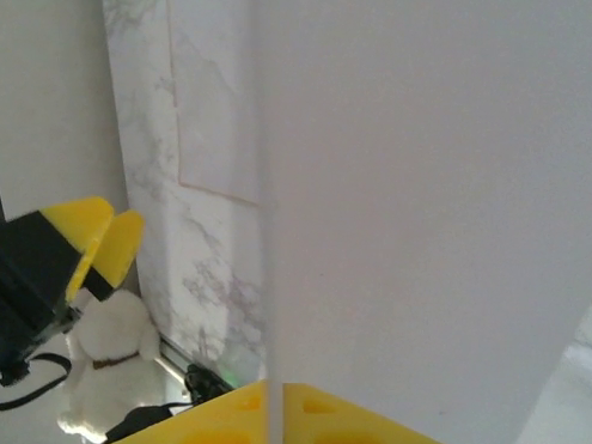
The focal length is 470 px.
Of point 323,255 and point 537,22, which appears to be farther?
point 323,255

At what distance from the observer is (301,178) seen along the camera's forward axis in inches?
16.10

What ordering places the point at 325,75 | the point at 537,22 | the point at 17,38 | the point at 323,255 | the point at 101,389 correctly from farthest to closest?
1. the point at 101,389
2. the point at 17,38
3. the point at 323,255
4. the point at 325,75
5. the point at 537,22

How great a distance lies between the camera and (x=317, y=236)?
409 millimetres

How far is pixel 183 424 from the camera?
0.072 m

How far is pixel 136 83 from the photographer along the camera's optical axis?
2.053 feet

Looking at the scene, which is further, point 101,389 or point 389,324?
point 101,389

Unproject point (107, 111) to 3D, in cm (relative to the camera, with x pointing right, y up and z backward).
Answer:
(-29.8, 17.4, -73.0)

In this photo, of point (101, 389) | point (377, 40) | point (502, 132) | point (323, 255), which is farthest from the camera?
point (101, 389)

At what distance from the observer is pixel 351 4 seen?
1.089ft

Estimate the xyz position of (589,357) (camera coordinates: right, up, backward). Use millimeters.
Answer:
(162, -75, -263)

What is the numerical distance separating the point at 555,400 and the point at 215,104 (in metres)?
0.391

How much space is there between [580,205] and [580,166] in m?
0.020

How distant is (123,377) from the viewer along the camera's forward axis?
718mm

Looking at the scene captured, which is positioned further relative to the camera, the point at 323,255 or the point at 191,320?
the point at 191,320

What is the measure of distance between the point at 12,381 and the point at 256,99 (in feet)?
0.977

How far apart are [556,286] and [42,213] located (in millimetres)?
296

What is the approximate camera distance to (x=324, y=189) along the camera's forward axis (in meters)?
0.391

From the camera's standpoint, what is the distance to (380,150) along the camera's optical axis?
0.338m

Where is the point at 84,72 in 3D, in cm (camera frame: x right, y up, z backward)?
(-32.1, 22.7, -70.0)

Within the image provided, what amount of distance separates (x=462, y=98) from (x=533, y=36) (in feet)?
0.163

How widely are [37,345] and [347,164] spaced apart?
24.7 cm

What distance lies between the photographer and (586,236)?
251 mm
